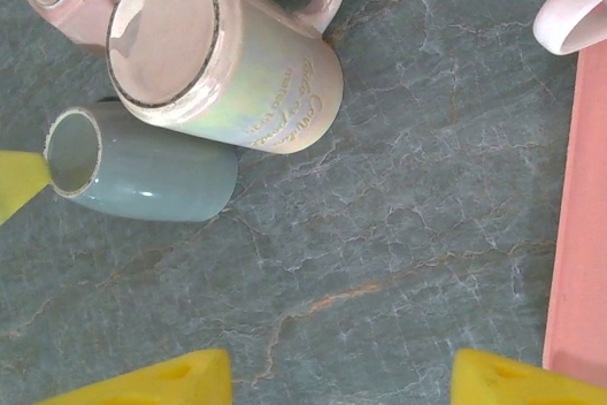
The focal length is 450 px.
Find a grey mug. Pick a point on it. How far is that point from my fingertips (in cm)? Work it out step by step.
Where the fingertips would meet: at (342, 371), depth ≈ 9.3 cm
Grey mug: at (141, 172), depth ≈ 26.3 cm
Forward = object depth − fingertip depth = 26.3 − 9.3 = 17.0 cm
Right of the fingertips ≈ -11.7 cm
Down from the fingertips ≈ -5.3 cm
Total distance = √(forward² + right² + down²) = √(17.0² + (-11.7)² + (-5.3)²) = 21.3 cm
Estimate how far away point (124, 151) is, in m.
0.254
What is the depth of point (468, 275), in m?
0.261
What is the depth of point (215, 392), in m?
0.083
